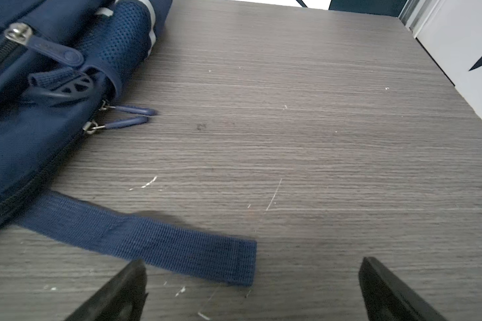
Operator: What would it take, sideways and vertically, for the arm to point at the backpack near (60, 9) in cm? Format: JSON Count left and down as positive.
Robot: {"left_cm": 15.7, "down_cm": -9.6}
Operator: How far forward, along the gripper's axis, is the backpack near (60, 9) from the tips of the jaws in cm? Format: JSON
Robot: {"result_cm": 13.3}
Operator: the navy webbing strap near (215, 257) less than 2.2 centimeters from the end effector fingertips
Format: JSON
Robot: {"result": false}
